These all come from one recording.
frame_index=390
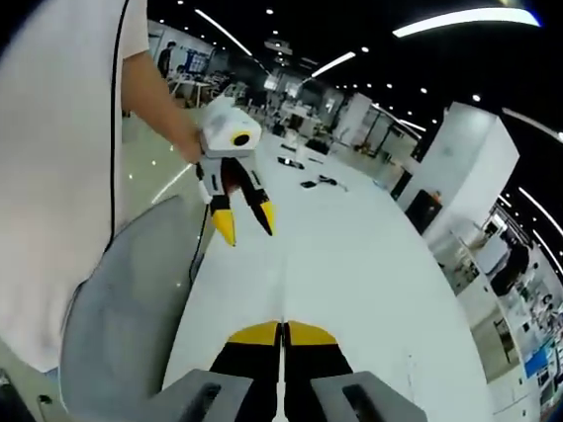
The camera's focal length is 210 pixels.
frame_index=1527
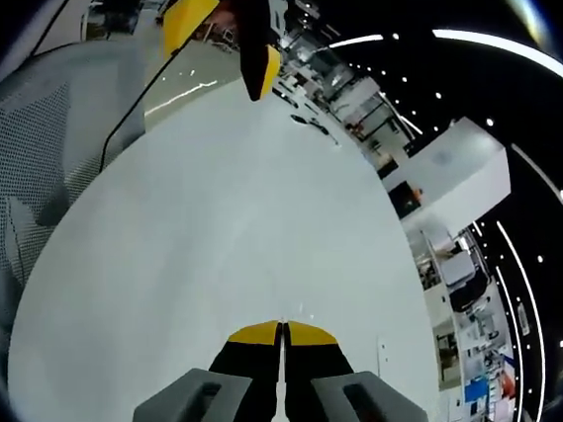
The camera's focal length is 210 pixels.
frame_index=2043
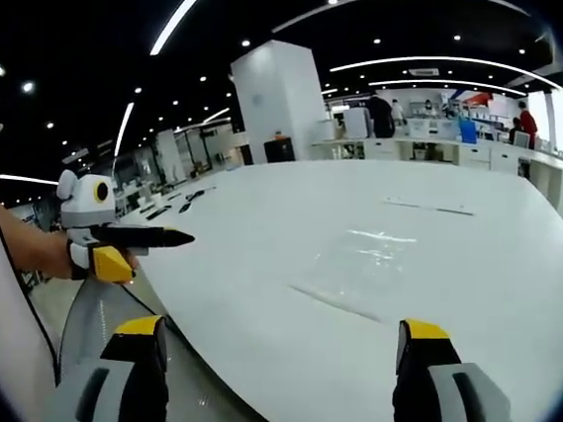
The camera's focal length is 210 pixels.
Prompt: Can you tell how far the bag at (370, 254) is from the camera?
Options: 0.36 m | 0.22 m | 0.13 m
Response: 0.36 m

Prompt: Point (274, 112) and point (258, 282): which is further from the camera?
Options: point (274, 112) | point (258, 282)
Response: point (274, 112)

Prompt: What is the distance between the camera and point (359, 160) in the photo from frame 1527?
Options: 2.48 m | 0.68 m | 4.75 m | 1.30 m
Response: 1.30 m

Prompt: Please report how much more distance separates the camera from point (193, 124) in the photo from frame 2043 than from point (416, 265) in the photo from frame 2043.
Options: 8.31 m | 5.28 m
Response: 5.28 m

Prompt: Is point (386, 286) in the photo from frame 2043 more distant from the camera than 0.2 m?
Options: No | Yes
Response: Yes

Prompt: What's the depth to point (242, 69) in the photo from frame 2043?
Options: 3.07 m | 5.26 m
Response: 3.07 m

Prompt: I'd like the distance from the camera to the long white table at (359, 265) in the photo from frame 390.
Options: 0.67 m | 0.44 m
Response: 0.67 m

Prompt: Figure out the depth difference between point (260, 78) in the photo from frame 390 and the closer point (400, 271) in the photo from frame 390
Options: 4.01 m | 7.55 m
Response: 4.01 m

